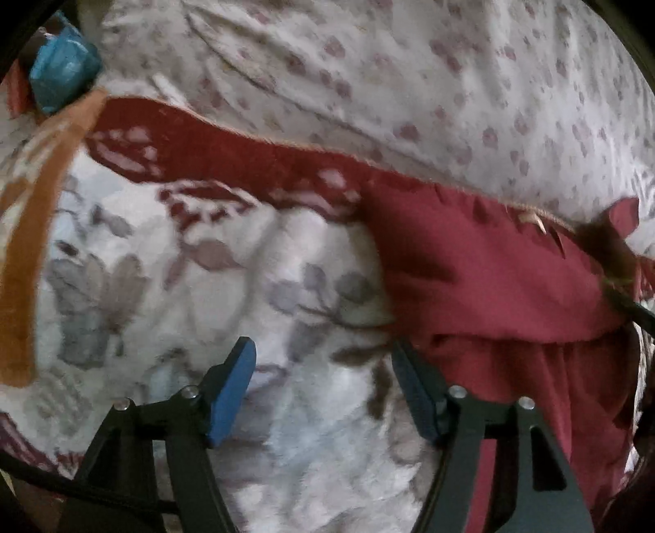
Input: I'm trying to figure out if the point at <437, 342> or the point at <389, 233> is closer to the camera. Which?
Output: the point at <437, 342>
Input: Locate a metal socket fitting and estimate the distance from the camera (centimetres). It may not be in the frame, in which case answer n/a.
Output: n/a
